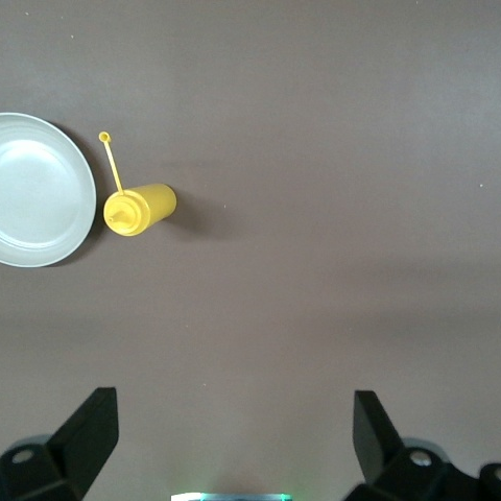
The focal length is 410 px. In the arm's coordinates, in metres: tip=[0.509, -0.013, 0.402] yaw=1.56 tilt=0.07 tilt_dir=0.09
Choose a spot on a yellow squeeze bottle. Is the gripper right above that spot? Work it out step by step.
Yellow squeeze bottle: at (141, 209)
Spot straight below the gripper: (252, 241)
Error right in the image ≈ -0.111 m
Error up in the image ≈ 0.058 m
Image right, in the arm's axes = (cos(yaw), sin(yaw)) = (cos(1.56), sin(1.56)) = (0.011, 1.000)
Image up, in the arm's axes = (-sin(yaw), cos(yaw)) = (-1.000, 0.011)
Move = error right × image right + error up × image up = -0.111 × (0.011, 1.000) + 0.058 × (-1.000, 0.011) = (-0.059, -0.110) m
Goal = tip + move = (0.509, -0.013) + (-0.059, -0.110) = (0.450, -0.123) m
Length of the move = √((-0.059)² + (-0.110)²) = 0.125 m
Lined up (within 0.02 m)? 0.125 ≥ 0.02, so no
